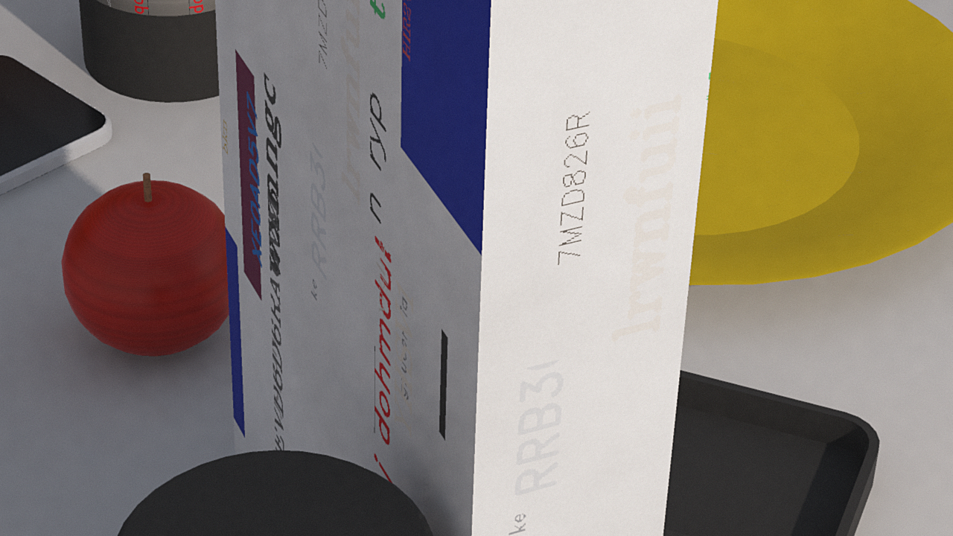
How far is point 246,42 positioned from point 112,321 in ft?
0.550

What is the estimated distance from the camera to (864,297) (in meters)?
0.835

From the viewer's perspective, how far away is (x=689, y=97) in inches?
19.59

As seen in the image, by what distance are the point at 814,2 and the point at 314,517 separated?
1.625 feet

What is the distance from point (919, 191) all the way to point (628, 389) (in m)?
0.355

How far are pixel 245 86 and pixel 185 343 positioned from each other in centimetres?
15.9

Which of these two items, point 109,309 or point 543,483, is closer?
point 543,483

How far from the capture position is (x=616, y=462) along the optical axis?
21.79 inches

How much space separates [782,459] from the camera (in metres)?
0.757

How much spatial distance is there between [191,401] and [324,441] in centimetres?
13.9

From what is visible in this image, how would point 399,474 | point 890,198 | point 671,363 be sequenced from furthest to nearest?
1. point 890,198
2. point 399,474
3. point 671,363

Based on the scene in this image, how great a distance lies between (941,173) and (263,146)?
1.089ft

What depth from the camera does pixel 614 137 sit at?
495mm

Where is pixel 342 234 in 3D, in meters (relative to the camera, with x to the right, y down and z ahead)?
(-0.034, -0.008, 0.589)

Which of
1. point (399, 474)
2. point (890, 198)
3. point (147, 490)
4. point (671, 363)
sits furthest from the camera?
point (890, 198)

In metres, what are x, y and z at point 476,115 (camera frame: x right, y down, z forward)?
(0.000, -0.032, 0.483)

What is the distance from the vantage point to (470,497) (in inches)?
21.33

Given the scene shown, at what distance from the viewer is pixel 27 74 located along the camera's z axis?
92.6 centimetres

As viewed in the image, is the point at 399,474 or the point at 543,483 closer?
the point at 543,483

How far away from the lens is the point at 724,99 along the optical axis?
0.934 metres

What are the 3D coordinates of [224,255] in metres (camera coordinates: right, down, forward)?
(-0.085, -0.004, 0.775)

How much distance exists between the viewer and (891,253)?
2.693ft
